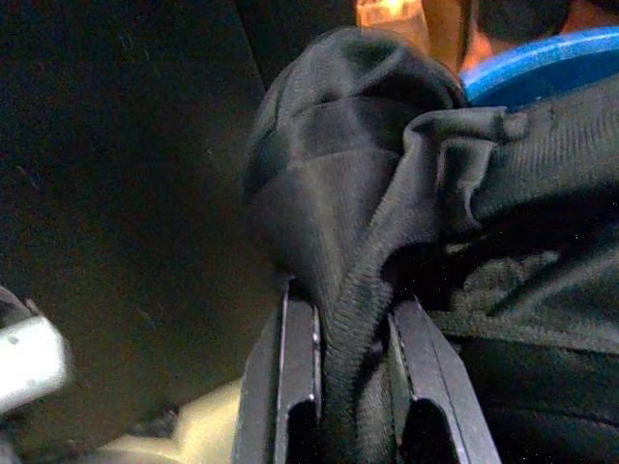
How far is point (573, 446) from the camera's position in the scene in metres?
0.085

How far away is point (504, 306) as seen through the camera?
9.8 cm

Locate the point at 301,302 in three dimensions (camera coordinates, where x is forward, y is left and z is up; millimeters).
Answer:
(82, 2, -16)

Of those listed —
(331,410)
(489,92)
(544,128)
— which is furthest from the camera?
(489,92)

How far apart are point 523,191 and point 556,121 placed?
2.1 centimetres

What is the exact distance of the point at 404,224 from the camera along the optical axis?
0.080m

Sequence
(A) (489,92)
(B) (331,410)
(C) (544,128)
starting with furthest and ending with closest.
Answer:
(A) (489,92) > (C) (544,128) > (B) (331,410)

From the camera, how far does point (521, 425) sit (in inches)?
3.48

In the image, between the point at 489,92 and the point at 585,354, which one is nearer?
the point at 585,354

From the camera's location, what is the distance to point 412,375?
68mm

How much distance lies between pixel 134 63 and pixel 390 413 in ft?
1.287

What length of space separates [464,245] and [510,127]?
3.4cm

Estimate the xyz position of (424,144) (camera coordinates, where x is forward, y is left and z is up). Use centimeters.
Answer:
(10.0, -2.9, 2.1)

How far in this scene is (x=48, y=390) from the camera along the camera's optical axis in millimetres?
290

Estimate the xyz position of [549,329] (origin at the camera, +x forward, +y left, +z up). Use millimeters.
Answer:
(91, -56, -24)

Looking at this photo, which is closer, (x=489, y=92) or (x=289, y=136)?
(x=289, y=136)

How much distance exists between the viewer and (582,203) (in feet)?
0.301

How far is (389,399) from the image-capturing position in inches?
2.92

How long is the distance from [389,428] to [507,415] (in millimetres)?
35

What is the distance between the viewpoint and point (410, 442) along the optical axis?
7.0 centimetres

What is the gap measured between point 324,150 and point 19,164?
41.2 centimetres

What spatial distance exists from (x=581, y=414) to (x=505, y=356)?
0.018 meters

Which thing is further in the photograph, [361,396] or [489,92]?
[489,92]
